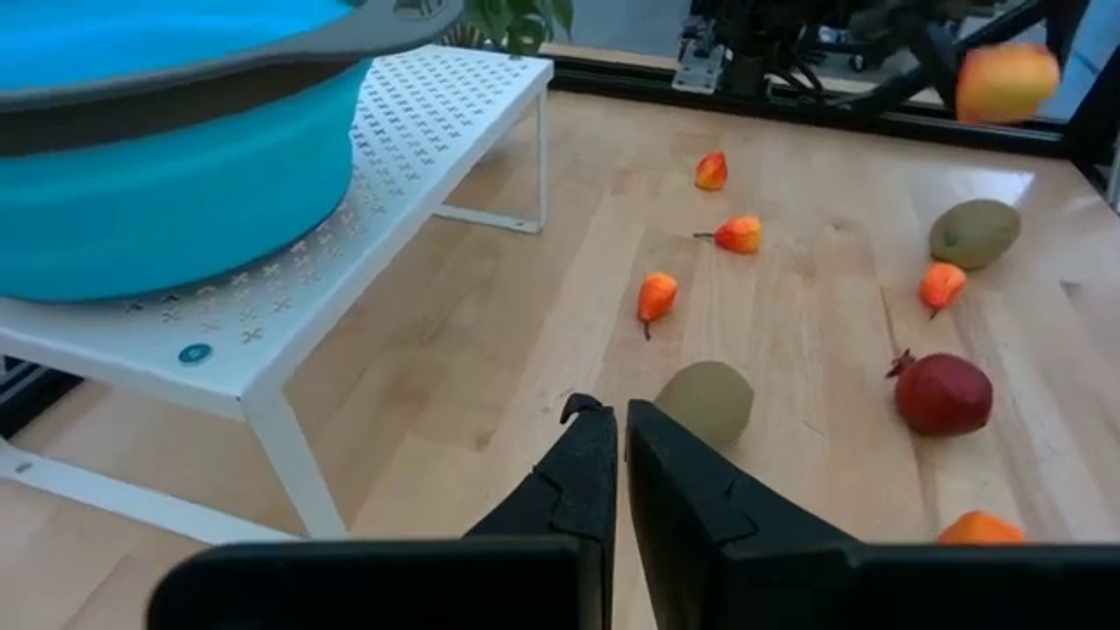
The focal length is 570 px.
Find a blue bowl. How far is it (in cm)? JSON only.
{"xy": [181, 98], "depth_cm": 13.4}
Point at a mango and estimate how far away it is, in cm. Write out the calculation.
Location: (1008, 77)
Edges: (1008, 42), (1008, 121)
Size in the image = 121 - 42 = 79 px
True size ~ 5.0 cm
Depth = focal length * true size / size in the image = 570 * 5.0 / 79 = 36.1 cm
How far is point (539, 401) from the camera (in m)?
0.34
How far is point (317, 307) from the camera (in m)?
0.20
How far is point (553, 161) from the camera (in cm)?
57.8
